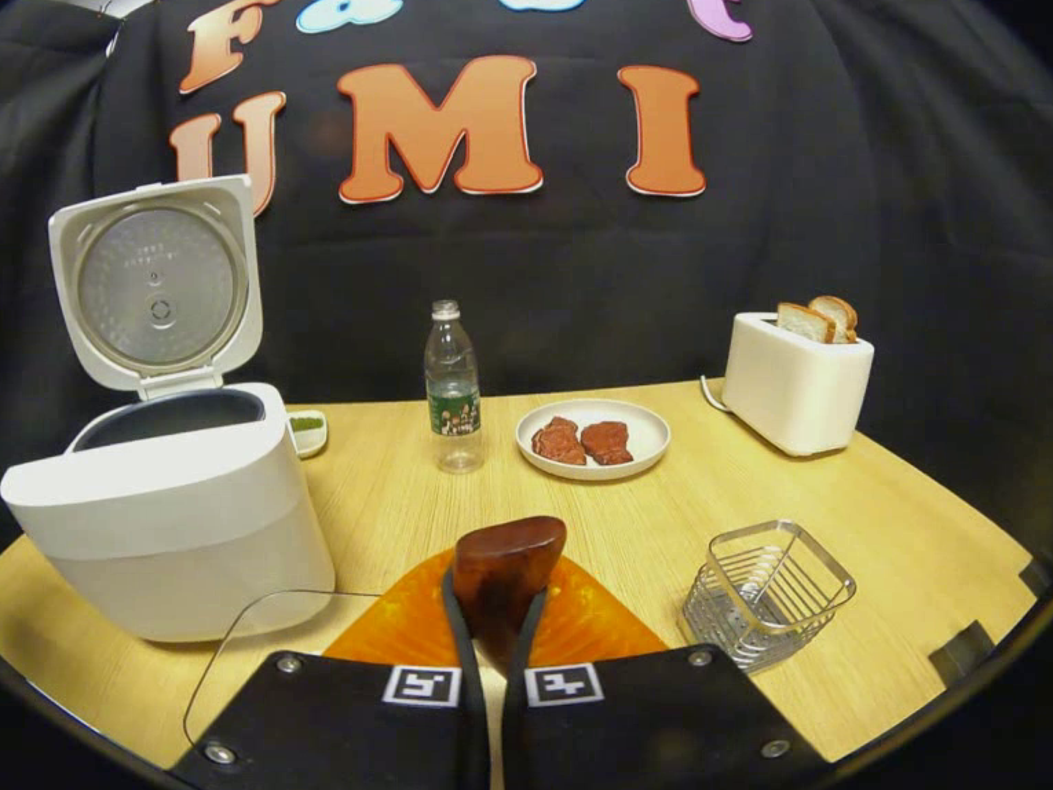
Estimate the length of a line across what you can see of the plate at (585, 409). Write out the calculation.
True size ≈ 19.9 cm
Opposite edges: (516, 440), (669, 440)
Size in pixels = 669 − 516 = 153 px
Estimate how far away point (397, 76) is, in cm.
64.3
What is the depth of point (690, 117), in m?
0.666
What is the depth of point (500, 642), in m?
0.096
